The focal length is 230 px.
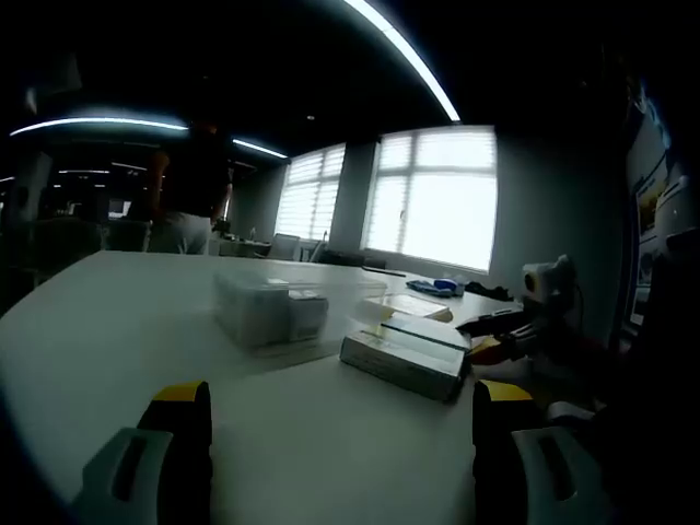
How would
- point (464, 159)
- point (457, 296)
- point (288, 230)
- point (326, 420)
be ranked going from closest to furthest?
point (326, 420)
point (457, 296)
point (464, 159)
point (288, 230)

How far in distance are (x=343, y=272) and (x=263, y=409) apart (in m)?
1.04

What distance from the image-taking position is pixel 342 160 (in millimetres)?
3215

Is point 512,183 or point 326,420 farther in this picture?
point 512,183

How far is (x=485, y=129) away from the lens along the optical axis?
5.905ft

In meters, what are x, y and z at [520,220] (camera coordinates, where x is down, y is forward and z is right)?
(-0.530, 1.658, 1.617)

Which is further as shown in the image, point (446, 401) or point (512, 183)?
point (512, 183)

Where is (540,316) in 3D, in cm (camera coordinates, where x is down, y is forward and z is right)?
(5.0, 21.2, 24.6)

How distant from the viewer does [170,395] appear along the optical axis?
69mm

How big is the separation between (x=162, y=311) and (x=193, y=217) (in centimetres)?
114.6

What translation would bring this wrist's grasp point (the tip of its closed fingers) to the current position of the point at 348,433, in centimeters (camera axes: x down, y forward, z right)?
(5.7, 0.8, 0.4)

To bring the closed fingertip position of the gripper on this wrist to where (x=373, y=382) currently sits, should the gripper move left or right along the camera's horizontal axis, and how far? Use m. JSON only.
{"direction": "right", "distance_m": 0.029}

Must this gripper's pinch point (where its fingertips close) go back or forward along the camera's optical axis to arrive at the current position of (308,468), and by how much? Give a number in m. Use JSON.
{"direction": "back", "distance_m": 0.029}

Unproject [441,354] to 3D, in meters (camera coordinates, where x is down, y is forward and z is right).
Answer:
(0.082, 0.221, 0.100)

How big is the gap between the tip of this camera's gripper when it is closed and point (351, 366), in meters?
0.12

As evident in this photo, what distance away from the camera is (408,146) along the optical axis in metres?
2.46

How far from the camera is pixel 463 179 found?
6.693ft

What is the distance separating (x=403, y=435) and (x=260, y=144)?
15.960ft

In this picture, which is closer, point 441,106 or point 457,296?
point 457,296

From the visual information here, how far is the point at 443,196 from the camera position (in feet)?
7.22

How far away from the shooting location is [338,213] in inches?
126.36

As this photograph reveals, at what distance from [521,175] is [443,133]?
1.03 metres

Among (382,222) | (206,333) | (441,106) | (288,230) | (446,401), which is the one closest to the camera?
(446,401)

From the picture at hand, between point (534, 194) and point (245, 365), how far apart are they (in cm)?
245.5

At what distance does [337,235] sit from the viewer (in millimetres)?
3210

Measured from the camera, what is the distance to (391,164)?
8.668 feet

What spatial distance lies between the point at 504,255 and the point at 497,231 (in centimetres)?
24.2
